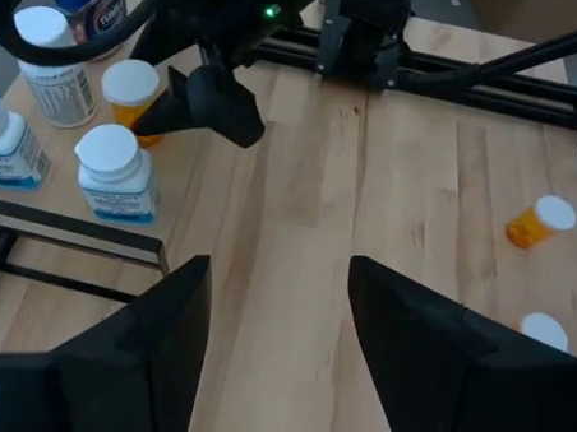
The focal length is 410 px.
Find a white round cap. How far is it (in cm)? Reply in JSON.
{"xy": [132, 75], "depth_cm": 32.9}
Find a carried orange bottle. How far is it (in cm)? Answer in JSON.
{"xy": [545, 219], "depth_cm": 47.9}
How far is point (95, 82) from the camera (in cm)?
40.5
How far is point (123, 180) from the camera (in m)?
0.283
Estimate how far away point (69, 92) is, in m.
0.342
